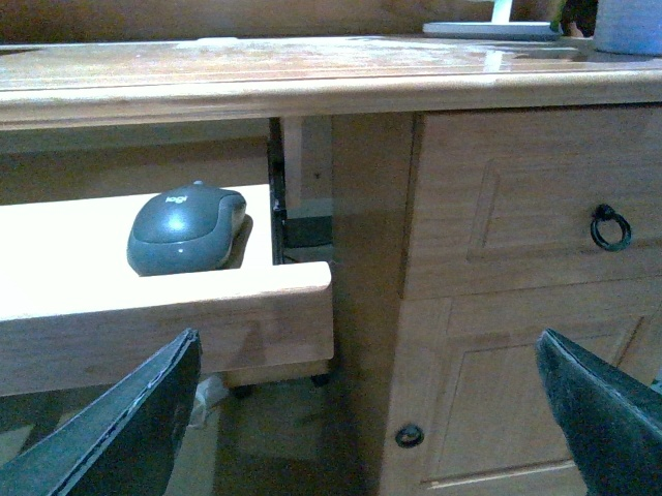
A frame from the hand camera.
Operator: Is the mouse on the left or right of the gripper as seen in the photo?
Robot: Hmm, left.
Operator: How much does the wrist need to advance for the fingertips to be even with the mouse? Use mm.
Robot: 112 millimeters or so.
